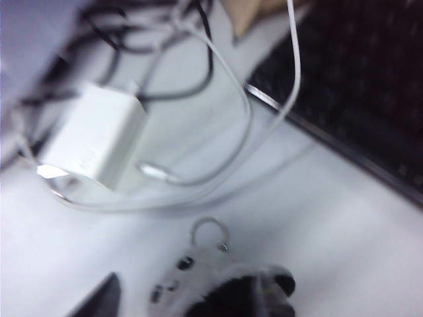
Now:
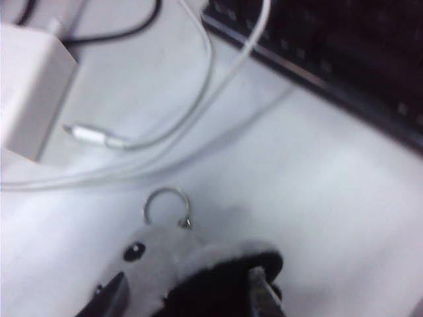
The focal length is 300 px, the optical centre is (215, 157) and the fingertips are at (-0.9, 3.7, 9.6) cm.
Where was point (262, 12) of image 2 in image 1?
[294, 86]
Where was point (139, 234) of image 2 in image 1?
[187, 252]
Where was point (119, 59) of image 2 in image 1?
[178, 114]
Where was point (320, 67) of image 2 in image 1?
[337, 131]
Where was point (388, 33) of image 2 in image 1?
[392, 110]
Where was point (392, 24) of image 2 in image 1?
[395, 103]
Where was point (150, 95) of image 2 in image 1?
[200, 144]
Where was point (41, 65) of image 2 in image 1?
[126, 120]
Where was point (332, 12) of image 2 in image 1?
[348, 91]
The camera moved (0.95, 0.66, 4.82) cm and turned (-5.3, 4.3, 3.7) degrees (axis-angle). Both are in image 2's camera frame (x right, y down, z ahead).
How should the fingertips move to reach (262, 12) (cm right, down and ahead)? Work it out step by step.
In image 1: (294, 86)
Lens distortion: small
Corrected for the turn = (294, 86) rotated by (5.3, -4.3, -3.7) degrees = (266, 53)
Shift in y = 53 - 12 = 41 px
Pixels from centre = 53 - 157 = -104 px
Depth = (focal length * move down - pixels from centre * move ahead) / shift = (300 * 0.66 - (-104) * 4.82) / 41 = (198 - (-501.28)) / 41 = 699.28 / 41 = 17.1 cm
Right of the camera = (x - centre x) * depth / focal length = (262 - 215) * 17.1 / 300 = 2.7 cm
Down from the camera = (y - centre y) * depth / focal length = (12 - 157) * 17.1 / 300 = -8.3 cm
Offset = (right, down, depth) - fingertips = (2.7, -8.3, 17.1) - (-0.9, 3.7, 9.6) = (3.6, -12.0, 7.5) cm
Would closing now pinch that exact spot? no
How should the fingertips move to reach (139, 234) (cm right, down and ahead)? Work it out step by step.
In image 1: (187, 252)
Lens distortion: small
Corrected for the turn = (187, 252) rotated by (5.3, -4.3, -3.7) degrees = (170, 225)
Shift in x = 170 - 139 = 31 px
Pixels from centre = 170 - 215 = -45 px
Depth = (focal length * move right - pixels from centre * move ahead) / shift = (300 * 0.95 - (-45) * 4.82) / 31 = (285 - (-216.9)) / 31 = 501.9 / 31 = 16.2 cm
Right of the camera = (x - centre x) * depth / focal length = (139 - 215) * 16.2 / 300 = -4.1 cm
Down from the camera = (y - centre y) * depth / focal length = (234 - 157) * 16.2 / 300 = 4.2 cm
Offset = (right, down, depth) - fingertips = (-4.1, 4.2, 16.2) - (-0.9, 3.7, 9.6) = (-3.2, 0.5, 6.6) cm
Would closing now pinch that exact spot? no
